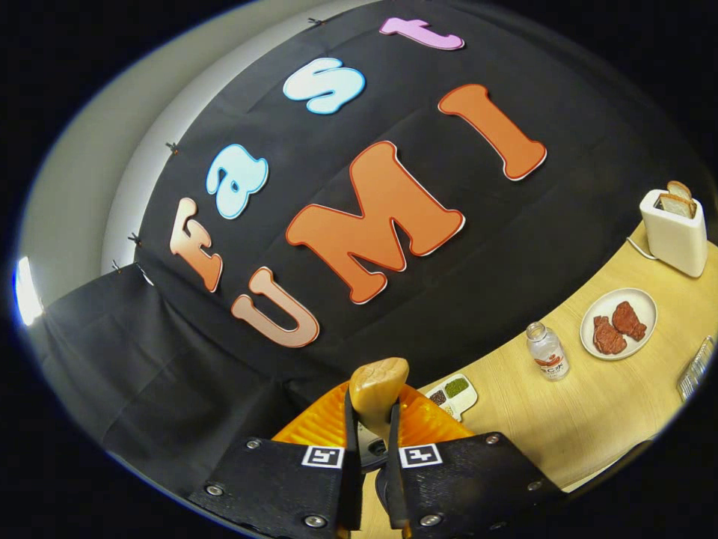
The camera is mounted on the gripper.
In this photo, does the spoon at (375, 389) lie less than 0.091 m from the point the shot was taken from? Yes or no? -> No.
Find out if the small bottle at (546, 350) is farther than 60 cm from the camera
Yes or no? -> No.
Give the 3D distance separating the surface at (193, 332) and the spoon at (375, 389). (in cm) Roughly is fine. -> 104 cm.
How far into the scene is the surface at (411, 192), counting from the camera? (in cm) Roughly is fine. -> 51 cm.
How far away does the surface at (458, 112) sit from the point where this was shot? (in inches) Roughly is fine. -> 16 in.
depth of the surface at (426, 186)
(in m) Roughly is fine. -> 0.50 m.
